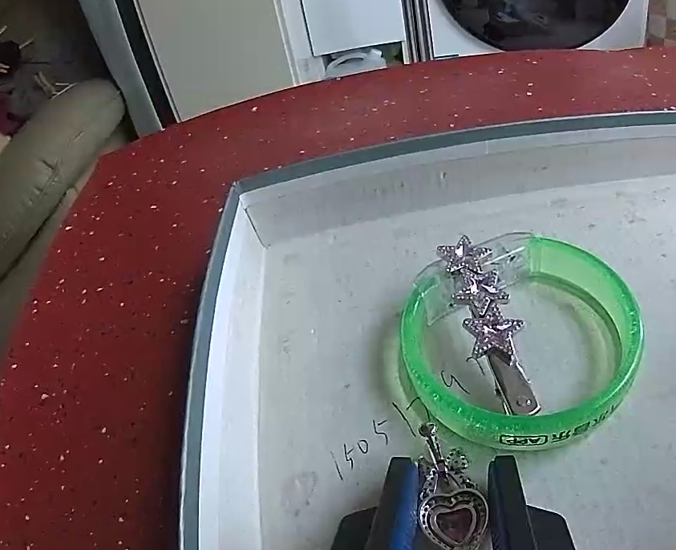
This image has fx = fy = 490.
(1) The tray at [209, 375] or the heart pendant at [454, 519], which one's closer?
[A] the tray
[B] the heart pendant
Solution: B
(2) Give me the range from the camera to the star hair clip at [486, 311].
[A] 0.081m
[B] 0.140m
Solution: B
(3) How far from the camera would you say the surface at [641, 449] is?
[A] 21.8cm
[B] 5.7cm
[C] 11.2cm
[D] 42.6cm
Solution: C
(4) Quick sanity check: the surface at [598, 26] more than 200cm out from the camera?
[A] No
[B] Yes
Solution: A
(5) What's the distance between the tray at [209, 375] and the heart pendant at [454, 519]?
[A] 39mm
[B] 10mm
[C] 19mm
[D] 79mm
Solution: D
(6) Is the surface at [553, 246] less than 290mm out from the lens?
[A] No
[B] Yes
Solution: B
